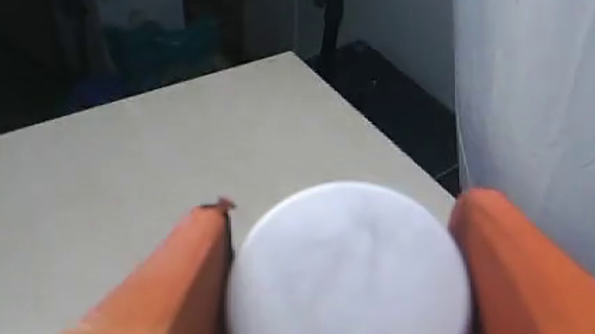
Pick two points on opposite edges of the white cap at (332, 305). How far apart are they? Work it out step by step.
True size: about 3.5 cm
Edge pixels: (227, 305), (469, 305)
Apparent size = 469 - 227 = 242 px
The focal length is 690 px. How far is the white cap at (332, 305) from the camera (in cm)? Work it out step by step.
Distance = focal length * true size / apparent size = 690 * 3.5 / 242 = 10.0 cm
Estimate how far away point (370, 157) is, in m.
0.83
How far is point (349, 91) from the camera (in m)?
1.28
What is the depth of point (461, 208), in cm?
11.8
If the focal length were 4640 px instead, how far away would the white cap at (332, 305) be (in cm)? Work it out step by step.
Distance = focal length * true size / apparent size = 4640 * 3.5 / 242 = 67.1 cm
